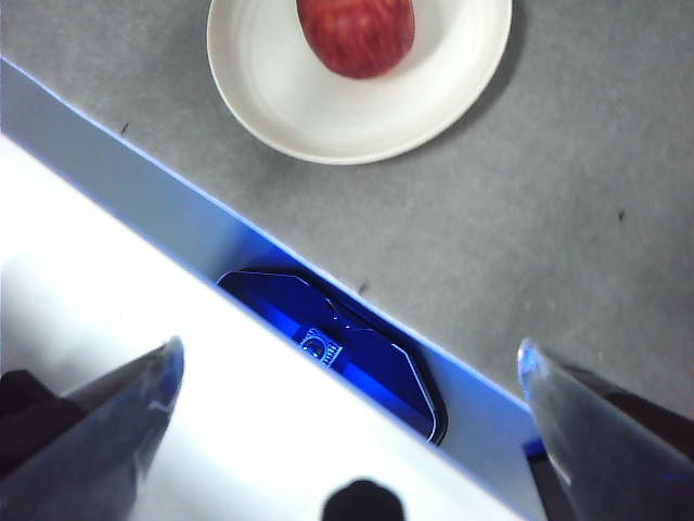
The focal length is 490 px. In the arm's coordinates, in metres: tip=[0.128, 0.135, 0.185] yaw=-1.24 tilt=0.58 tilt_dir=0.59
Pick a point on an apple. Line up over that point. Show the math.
Apple: at (360, 38)
Spot straight below the gripper: (400, 353)
Offset right in the picture ≈ -0.018 m
Offset up in the picture ≈ 0.181 m
Picture right, in the arm's axes = (cos(yaw), sin(yaw)) = (cos(-1.24), sin(-1.24)) = (0.325, -0.946)
Picture up, in the arm's axes = (-sin(yaw), cos(yaw)) = (0.946, 0.325)
Move = offset right × picture right + offset up × picture up = -0.018 × (0.325, -0.946) + 0.181 × (0.946, 0.325) = (0.165, 0.076) m
Target = tip + move = (0.128, 0.135) + (0.165, 0.076) = (0.293, 0.211) m
Distance to move = √(0.165² + 0.076²) = 0.182 m
Lined up already (within 0.02 m)? 0.182 ≥ 0.02, so no
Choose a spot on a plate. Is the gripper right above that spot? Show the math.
Plate: at (321, 116)
Spot straight below the gripper: (400, 353)
Offset right in the picture ≈ -0.054 m
Offset up in the picture ≈ 0.163 m
Picture right, in the arm's axes = (cos(yaw), sin(yaw)) = (cos(-1.24), sin(-1.24)) = (0.325, -0.946)
Picture up, in the arm's axes = (-sin(yaw), cos(yaw)) = (0.946, 0.325)
Move = offset right × picture right + offset up × picture up = -0.054 × (0.325, -0.946) + 0.163 × (0.946, 0.325) = (0.137, 0.104) m
Target = tip + move = (0.128, 0.135) + (0.137, 0.104) = (0.265, 0.239) m
Distance to move = √(0.137² + 0.104²) = 0.172 m
Lined up (within 0.02 m)? 0.172 ≥ 0.02, so no
